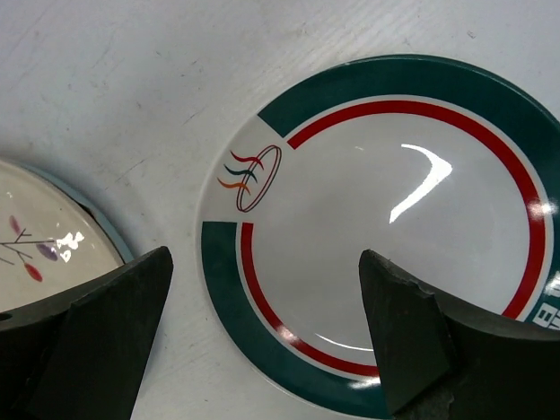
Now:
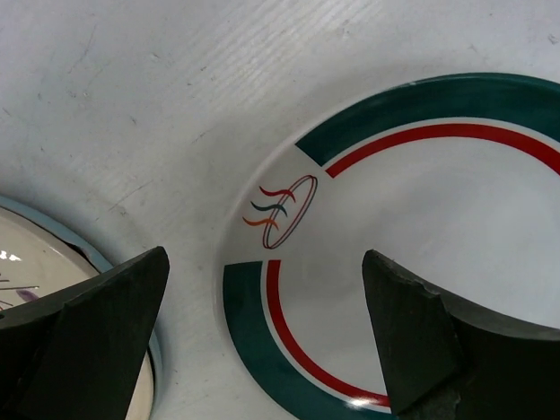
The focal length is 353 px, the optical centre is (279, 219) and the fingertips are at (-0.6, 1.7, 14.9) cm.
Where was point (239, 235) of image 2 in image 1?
[215, 194]
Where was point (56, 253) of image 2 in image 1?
[71, 211]
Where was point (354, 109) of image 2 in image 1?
[305, 86]
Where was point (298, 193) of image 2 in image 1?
[265, 161]
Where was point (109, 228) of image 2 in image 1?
[115, 197]
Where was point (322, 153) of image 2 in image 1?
[283, 125]
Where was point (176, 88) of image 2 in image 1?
[173, 79]
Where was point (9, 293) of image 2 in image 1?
[30, 246]
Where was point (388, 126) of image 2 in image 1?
[337, 101]
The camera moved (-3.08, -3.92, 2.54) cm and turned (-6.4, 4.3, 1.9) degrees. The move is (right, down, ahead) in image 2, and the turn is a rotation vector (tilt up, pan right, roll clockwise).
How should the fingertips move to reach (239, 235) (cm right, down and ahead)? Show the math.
In image 1: (215, 194)
Lens distortion: small
Without the rotation = (215, 194) rotated by (6.4, -4.3, -1.9) degrees = (185, 156)
Disparity in y = 156 - 235 = -79 px
Pixels from centre = 156 - 219 = -63 px
Depth = (focal length * move down - pixels from centre * move ahead) / disparity = (353 * (-3.92) - (-63) * 2.54) / (-79) = (-1383.76 - (-160.02)) / (-79) = -1223.74 / (-79) = 15.5 cm
Right of the camera = (x - centre x) * depth / focal length = (239 - 279) * 15.5 / 353 = -1.8 cm
Down from the camera = (y - centre y) * depth / focal length = (235 - 219) * 15.5 / 353 = 0.7 cm
Offset = (right, down, depth) - fingertips = (-1.8, 0.7, 15.5) - (-0.6, 1.7, 14.9) = (-1.2, -1.0, 0.6) cm
Would closing now pinch that exact spot? maybe
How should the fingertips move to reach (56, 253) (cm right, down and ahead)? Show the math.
In image 1: (71, 211)
Lens distortion: small
Without the rotation = (71, 211) rotated by (6.4, -4.3, -1.9) degrees = (31, 178)
Disparity in y = 178 - 253 = -75 px
Pixels from centre = 178 - 219 = -41 px
Depth = (focal length * move down - pixels from centre * move ahead) / disparity = (353 * (-3.92) - (-41) * 2.54) / (-75) = (-1383.76 - (-104.14)) / (-75) = -1279.62 / (-75) = 17.1 cm
Right of the camera = (x - centre x) * depth / focal length = (56 - 279) * 17.1 / 353 = -10.8 cm
Down from the camera = (y - centre y) * depth / focal length = (253 - 219) * 17.1 / 353 = 1.6 cm
Offset = (right, down, depth) - fingertips = (-10.8, 1.6, 17.1) - (-0.6, 1.7, 14.9) = (-10.2, -0.1, 2.2) cm
Would closing now pinch that exact spot? no
